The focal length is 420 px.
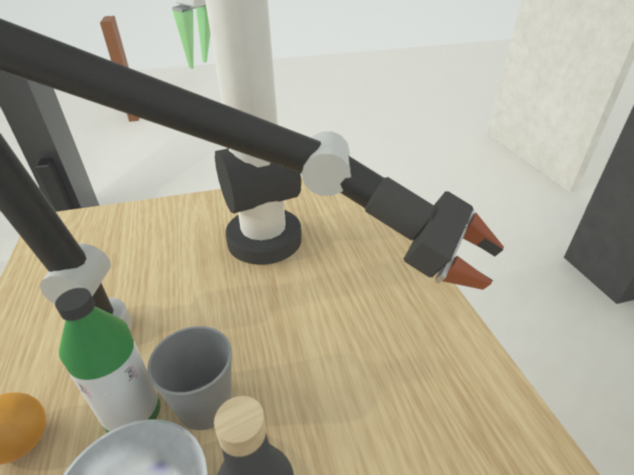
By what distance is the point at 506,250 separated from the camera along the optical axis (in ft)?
6.19

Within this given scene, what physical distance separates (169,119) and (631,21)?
2174 millimetres

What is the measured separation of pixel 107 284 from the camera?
2.233ft

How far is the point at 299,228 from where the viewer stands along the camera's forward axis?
740 mm

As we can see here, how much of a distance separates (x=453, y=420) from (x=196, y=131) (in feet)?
1.45

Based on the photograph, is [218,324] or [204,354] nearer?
[204,354]

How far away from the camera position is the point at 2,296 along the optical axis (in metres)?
0.66

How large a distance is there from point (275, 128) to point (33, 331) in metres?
0.47

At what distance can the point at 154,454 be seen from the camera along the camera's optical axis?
0.45 m

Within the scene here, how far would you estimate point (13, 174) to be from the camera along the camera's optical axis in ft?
1.44

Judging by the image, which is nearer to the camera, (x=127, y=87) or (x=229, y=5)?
(x=127, y=87)

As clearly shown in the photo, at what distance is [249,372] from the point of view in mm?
548

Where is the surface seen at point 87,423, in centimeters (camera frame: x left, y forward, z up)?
(27.1, 49.5, -22.0)

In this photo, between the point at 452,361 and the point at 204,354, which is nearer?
the point at 204,354

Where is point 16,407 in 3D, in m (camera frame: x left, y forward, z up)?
(0.320, 0.445, -0.181)

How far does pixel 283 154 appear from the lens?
18.85 inches

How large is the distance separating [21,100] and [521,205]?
2.30 m
